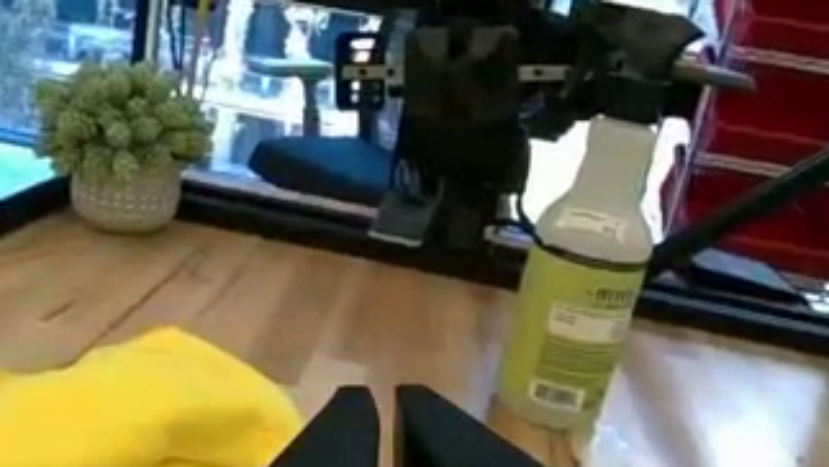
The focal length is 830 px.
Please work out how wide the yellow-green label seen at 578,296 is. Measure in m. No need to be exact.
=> 0.06 m
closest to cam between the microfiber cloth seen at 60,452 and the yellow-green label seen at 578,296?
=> the microfiber cloth
